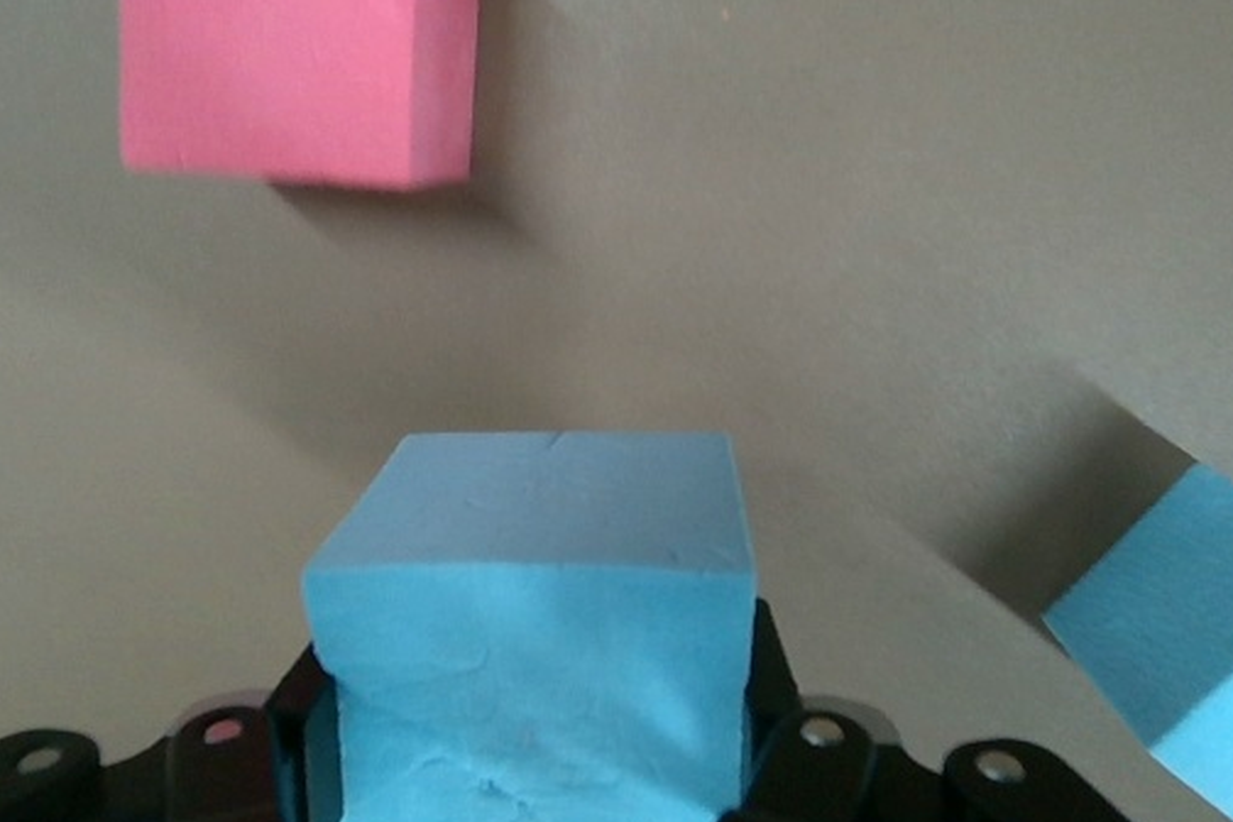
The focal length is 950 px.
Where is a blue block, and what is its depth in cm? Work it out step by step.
Position in the image: (532, 603)
Opposite edges: (324, 664), (747, 664)
Apparent span = 747 - 324 = 423 px
Physical span ≈ 5.9 cm
Depth = focal length · physical span / apparent span = 950 · 5.9 / 423 = 13.3 cm
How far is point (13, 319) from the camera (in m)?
0.258
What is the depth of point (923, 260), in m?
0.243
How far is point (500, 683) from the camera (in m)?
0.126
